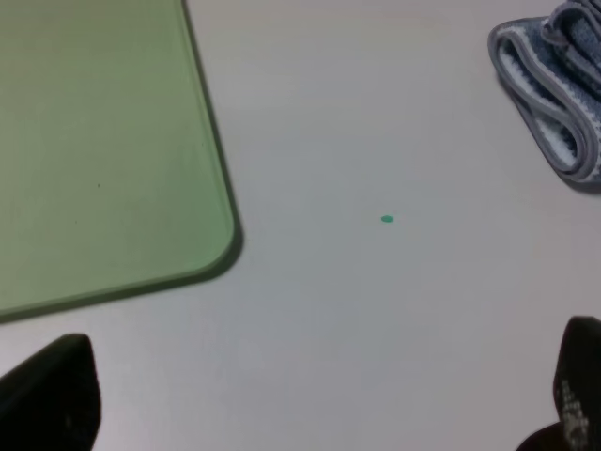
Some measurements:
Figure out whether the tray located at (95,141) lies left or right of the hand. Left.
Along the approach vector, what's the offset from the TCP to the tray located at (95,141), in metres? 0.307 m.
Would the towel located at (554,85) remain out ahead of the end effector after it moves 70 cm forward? No.
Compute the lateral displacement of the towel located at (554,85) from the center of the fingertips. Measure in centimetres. Right by 18.1 cm.
